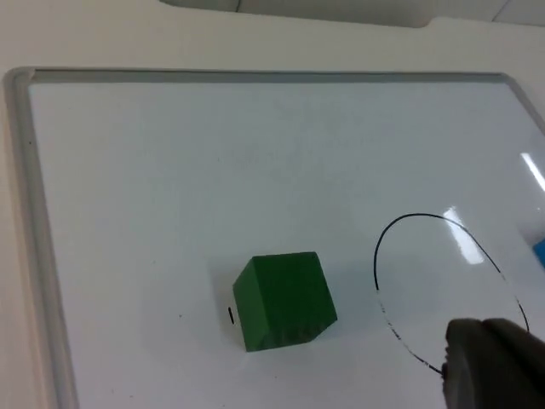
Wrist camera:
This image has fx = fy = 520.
line length the whiteboard at [169, 169] to the circle at [409, 280] (m):
0.22
depth of the whiteboard at [169, 169] (m):
0.43
the circle at [409, 280] camera distance (m):
0.45
